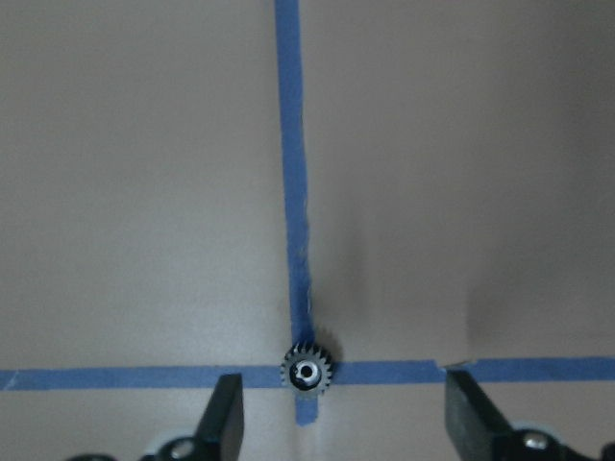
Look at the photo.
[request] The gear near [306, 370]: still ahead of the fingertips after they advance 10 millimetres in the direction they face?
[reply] Yes
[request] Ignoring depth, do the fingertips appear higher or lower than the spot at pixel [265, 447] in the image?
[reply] Higher
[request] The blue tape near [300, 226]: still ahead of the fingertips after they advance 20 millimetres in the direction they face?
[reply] Yes
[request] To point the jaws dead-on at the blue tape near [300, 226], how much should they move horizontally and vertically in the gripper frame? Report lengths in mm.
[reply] 16 to the left; 56 up
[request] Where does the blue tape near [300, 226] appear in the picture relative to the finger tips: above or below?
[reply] Above
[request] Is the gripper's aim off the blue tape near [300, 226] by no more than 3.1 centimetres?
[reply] No
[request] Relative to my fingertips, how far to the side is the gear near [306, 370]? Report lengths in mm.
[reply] 13 to the left
